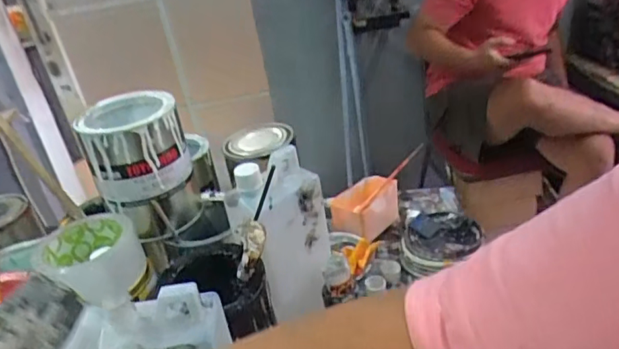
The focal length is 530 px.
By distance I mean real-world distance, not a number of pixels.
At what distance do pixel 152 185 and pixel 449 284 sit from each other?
0.355m

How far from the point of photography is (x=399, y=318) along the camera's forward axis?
1.052 ft

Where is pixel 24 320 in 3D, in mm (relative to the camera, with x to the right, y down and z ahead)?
(-156, 80, 289)

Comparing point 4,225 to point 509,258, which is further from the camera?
point 4,225

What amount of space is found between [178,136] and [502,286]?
15.33 inches

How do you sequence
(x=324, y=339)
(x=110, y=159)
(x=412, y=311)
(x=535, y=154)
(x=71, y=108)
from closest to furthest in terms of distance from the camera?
(x=324, y=339), (x=412, y=311), (x=110, y=159), (x=535, y=154), (x=71, y=108)

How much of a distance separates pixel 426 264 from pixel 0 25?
1.640 m

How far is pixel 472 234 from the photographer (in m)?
0.716

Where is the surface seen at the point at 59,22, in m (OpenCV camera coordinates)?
(-0.931, -0.565, 1.958)

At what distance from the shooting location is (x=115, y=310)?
0.409 meters

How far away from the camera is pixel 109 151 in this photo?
1.745 feet

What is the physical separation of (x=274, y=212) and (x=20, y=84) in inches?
66.20

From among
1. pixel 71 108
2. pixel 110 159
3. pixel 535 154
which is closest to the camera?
pixel 110 159

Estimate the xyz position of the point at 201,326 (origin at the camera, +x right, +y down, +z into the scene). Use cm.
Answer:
(-8.6, 12.1, 42.0)

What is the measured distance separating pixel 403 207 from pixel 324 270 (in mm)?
296

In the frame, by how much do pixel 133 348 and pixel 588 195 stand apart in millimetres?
335

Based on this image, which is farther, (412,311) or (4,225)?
(4,225)

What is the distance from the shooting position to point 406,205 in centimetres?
87.5

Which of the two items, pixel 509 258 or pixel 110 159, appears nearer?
pixel 509 258

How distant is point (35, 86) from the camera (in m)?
1.927

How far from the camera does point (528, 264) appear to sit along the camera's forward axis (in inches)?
11.33

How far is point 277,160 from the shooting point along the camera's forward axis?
0.579 m

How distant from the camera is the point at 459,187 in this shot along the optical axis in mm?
1907
